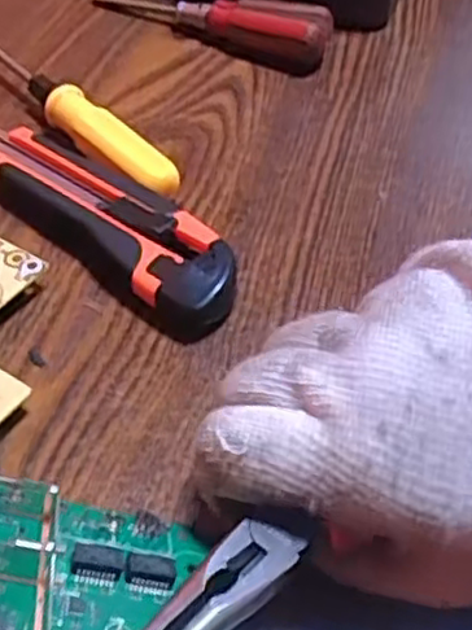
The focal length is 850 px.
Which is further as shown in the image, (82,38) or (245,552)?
(82,38)

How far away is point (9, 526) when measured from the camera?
209 millimetres

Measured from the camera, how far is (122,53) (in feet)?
1.52

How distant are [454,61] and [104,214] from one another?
21.9 centimetres

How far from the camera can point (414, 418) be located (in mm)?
206

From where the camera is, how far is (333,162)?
39.6 cm

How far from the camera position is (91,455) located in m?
0.28

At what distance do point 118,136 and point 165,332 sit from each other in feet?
0.35

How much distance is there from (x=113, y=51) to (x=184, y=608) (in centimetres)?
34.5

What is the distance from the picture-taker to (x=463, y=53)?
1.517 ft

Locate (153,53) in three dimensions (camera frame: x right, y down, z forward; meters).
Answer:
(-0.044, -0.136, 0.460)

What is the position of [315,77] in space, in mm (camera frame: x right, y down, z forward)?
(40, -119, 447)

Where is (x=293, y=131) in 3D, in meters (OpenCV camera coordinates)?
(0.027, -0.085, 0.414)

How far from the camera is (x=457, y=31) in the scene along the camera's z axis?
1.582ft

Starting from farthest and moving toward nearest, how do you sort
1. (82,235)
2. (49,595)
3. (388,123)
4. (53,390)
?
1. (388,123)
2. (82,235)
3. (53,390)
4. (49,595)

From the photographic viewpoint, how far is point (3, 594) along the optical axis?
191 mm

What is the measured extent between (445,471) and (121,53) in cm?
33.2

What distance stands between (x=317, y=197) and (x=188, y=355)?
10.9 centimetres

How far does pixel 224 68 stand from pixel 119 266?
171 millimetres

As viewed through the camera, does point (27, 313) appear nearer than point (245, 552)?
No

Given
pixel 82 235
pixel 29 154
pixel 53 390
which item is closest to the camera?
pixel 53 390

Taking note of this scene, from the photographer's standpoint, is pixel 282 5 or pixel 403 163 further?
pixel 282 5

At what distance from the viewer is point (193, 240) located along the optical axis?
1.082 ft
